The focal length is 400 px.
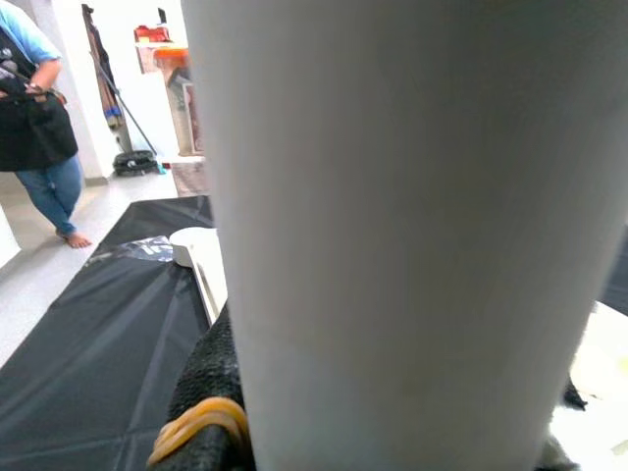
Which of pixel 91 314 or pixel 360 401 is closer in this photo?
pixel 360 401

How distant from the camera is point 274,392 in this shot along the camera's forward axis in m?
0.06

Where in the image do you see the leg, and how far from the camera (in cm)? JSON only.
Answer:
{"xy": [392, 235], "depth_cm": 4.8}

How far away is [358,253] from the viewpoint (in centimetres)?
5.0

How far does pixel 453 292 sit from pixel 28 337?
50.0 centimetres

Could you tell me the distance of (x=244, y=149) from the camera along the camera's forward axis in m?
0.05

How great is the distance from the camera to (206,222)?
26.43 inches

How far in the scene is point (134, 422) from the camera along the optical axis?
0.31 m

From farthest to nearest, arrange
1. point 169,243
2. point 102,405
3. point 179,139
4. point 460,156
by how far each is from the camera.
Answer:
point 179,139 > point 169,243 > point 102,405 > point 460,156

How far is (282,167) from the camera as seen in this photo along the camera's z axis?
4.9 cm

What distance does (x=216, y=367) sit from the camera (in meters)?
0.07

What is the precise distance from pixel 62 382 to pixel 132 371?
0.06 metres

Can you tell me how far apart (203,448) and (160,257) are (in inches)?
21.07

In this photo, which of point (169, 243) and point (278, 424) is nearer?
point (278, 424)

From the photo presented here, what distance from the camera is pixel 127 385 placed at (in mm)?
349

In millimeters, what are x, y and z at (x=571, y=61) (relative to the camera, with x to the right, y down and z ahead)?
(26, -17, 41)

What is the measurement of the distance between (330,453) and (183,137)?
1.15 m

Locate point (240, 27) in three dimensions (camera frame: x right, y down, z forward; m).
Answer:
(-0.009, -0.023, 0.045)
